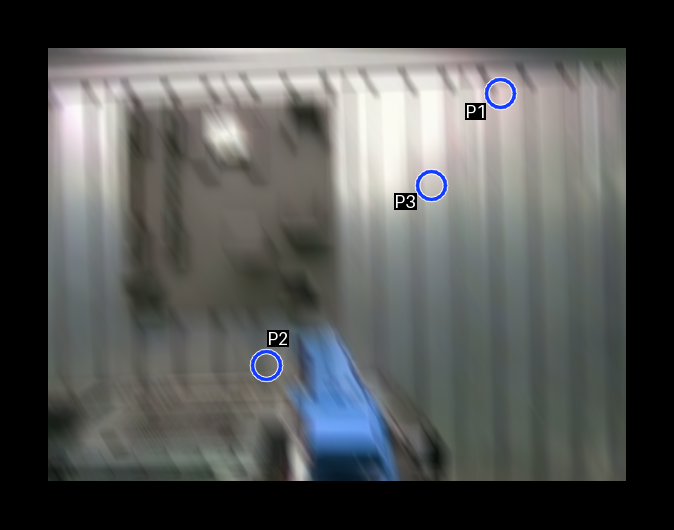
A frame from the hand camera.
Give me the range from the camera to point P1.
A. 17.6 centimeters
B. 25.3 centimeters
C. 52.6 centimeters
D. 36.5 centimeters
C.
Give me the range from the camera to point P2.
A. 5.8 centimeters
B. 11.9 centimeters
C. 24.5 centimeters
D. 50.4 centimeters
D.
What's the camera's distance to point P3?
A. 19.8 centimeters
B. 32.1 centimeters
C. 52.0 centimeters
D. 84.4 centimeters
C.
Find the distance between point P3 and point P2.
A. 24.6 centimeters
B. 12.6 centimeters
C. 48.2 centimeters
A.
